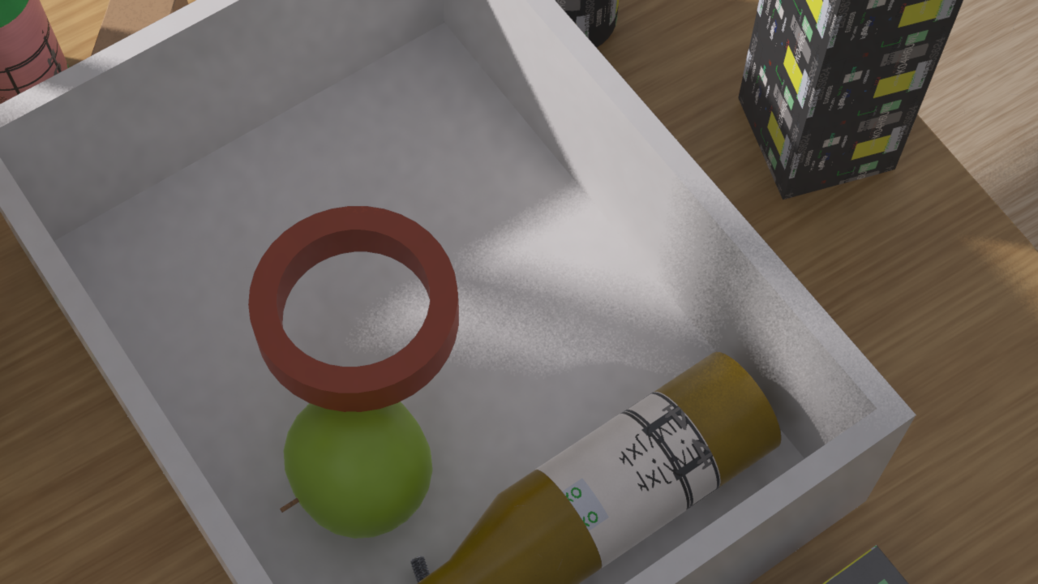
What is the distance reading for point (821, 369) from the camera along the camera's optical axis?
0.770m

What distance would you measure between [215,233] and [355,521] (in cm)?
22.0

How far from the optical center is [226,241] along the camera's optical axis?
913 millimetres

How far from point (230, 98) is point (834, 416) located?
38.6cm

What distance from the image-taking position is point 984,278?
35.61 inches

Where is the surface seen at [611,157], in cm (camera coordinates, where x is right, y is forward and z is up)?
(5.0, 86.1, 7.3)

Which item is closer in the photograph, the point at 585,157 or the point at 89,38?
the point at 585,157

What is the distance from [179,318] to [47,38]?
0.594 feet

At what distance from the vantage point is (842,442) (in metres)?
0.731

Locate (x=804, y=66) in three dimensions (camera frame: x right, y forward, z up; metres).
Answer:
(0.150, 0.831, 0.118)

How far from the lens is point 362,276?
2.961 feet

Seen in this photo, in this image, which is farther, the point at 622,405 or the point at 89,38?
the point at 89,38

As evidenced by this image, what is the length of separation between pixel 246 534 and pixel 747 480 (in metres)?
0.267

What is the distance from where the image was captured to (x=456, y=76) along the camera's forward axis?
964 millimetres

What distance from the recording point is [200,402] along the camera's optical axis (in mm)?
868

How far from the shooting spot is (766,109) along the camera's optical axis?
35.88 inches

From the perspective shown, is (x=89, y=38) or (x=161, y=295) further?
(x=89, y=38)

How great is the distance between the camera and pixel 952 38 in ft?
5.861

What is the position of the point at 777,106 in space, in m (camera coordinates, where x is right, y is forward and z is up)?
(0.145, 0.892, 0.104)

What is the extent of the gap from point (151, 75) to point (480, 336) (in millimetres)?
228

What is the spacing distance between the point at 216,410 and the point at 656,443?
0.245m
